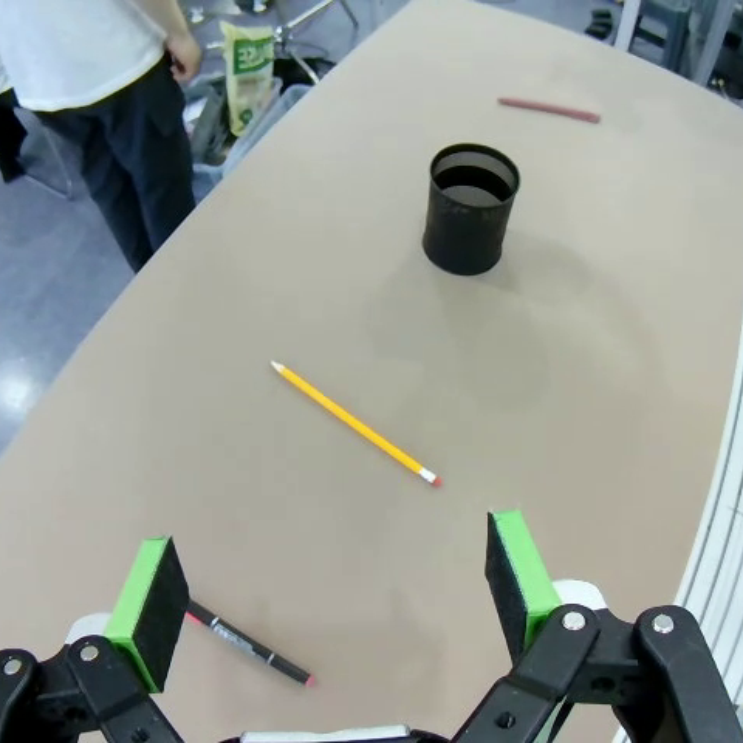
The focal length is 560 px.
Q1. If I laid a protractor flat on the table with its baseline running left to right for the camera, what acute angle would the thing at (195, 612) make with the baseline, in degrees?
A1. 28°

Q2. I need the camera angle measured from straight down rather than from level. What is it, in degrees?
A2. 27°

